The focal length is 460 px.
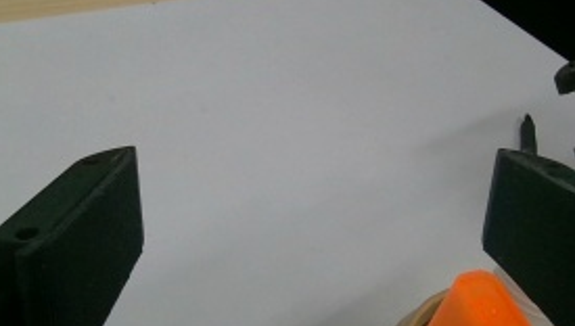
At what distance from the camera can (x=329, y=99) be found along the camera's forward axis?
0.372 metres

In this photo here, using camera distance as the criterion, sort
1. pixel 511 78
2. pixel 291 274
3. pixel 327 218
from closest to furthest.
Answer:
pixel 291 274
pixel 327 218
pixel 511 78

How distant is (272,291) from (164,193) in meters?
0.089

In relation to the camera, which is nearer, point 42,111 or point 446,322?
point 446,322

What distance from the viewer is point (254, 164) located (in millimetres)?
306

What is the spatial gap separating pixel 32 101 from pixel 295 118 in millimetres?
183

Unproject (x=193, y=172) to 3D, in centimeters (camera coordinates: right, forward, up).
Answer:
(-6.0, 29.1, -0.6)

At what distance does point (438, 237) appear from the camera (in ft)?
0.979

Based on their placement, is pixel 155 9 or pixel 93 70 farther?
pixel 155 9

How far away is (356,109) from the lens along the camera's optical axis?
1.215ft

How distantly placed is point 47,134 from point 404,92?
0.932 feet

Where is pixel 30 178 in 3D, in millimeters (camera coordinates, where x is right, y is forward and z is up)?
(-149, 261, -9)

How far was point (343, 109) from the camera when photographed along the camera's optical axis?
367mm

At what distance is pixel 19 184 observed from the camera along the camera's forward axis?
0.257 m

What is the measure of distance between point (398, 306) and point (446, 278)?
0.041 metres

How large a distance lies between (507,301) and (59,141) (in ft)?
0.873

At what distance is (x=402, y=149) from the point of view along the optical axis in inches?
13.77

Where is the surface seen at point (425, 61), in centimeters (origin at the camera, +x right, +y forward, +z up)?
(13.5, 44.6, 9.9)

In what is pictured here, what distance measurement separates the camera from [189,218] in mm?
267

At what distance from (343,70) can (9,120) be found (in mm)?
262

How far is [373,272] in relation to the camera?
0.269 m

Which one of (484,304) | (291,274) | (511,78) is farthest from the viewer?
(511,78)

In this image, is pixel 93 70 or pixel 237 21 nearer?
pixel 93 70
